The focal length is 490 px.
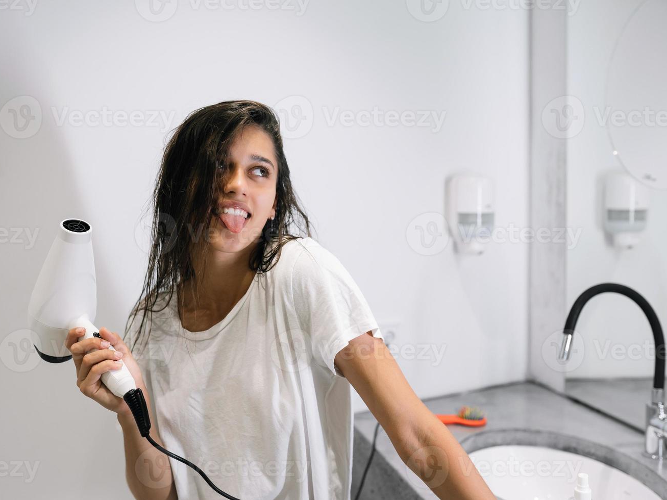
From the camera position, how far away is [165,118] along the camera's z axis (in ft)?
3.38

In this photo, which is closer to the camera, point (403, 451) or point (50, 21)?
point (403, 451)

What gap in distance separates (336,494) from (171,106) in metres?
0.83

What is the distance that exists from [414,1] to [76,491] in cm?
136

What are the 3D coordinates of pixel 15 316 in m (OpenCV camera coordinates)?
(-0.64, 0.13, 0.98)

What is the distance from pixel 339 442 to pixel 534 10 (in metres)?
1.22

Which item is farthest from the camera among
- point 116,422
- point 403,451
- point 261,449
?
point 116,422

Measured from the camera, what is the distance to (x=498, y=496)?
3.25 feet

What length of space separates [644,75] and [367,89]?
60 cm

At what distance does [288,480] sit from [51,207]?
70cm

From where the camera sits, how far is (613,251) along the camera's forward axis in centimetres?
118

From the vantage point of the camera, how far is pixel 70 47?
96cm

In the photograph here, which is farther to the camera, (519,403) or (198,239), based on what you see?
(519,403)

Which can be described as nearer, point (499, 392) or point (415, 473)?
point (415, 473)

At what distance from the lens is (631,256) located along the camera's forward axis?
3.75 ft

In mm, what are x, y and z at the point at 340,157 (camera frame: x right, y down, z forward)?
(16, -220, 1175)

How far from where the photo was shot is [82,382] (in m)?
0.73

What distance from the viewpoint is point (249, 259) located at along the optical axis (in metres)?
0.86

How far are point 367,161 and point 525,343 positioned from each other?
0.72 metres

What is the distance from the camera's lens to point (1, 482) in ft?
3.20

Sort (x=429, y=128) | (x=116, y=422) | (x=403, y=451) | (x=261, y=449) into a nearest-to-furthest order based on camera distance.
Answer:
(x=403, y=451), (x=261, y=449), (x=116, y=422), (x=429, y=128)

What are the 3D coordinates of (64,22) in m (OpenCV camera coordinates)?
(-0.53, -0.45, 0.95)

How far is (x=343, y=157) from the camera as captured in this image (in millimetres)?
1178
